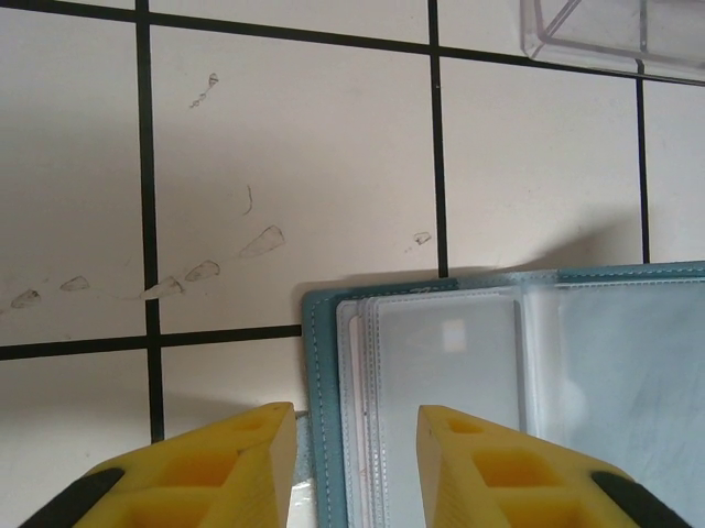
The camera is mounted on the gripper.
To line the gripper up with the teal soft card holder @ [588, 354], it needs to move 8.9 centimeters right.
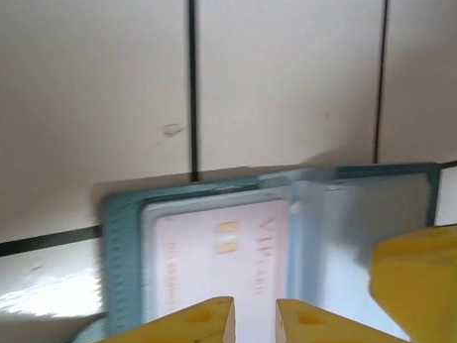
To line the gripper up with the pale pink credit card, it needs to move 1.1 centimeters left.
